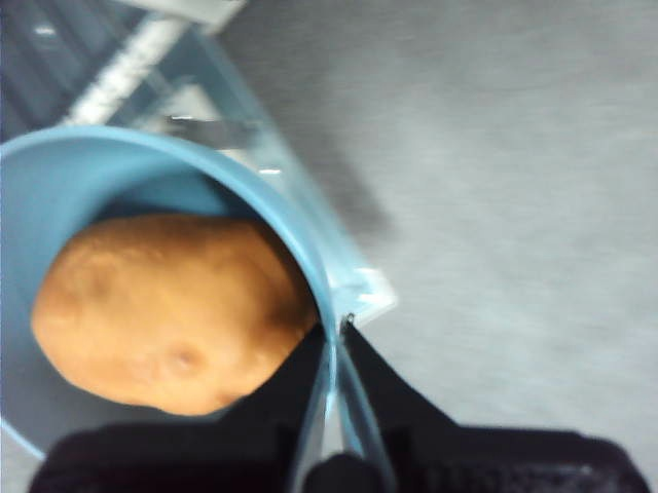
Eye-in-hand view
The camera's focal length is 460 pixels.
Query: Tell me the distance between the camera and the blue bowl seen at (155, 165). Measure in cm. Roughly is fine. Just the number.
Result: 14
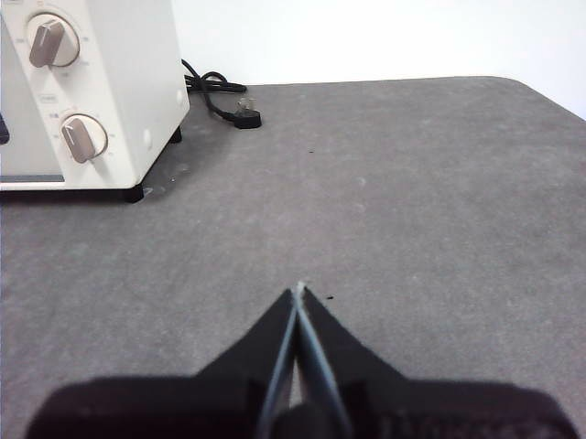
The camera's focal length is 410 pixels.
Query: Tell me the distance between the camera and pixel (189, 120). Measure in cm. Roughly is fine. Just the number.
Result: 59
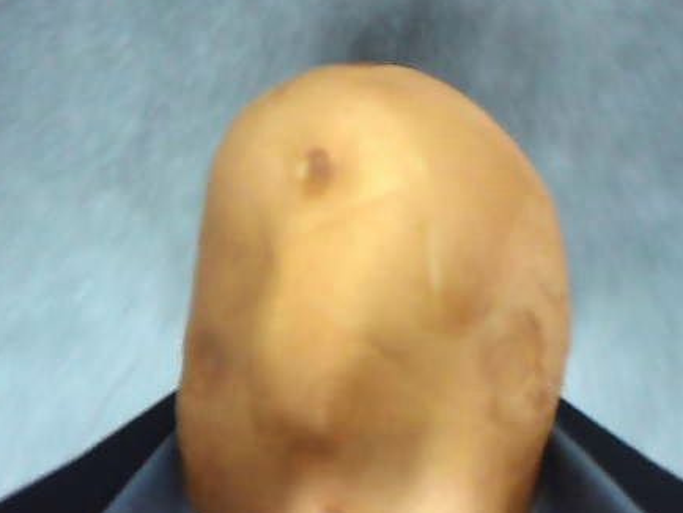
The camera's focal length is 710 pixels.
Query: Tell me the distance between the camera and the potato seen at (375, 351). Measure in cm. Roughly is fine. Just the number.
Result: 8
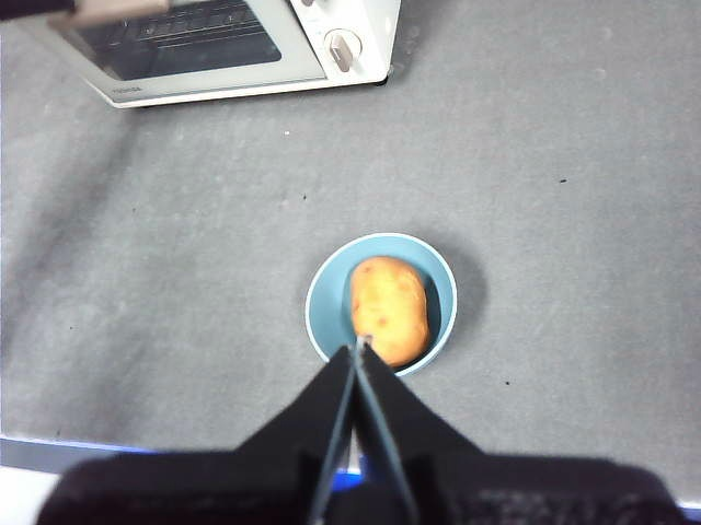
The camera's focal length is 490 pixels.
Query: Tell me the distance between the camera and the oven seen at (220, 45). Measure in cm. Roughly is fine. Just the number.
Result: 51
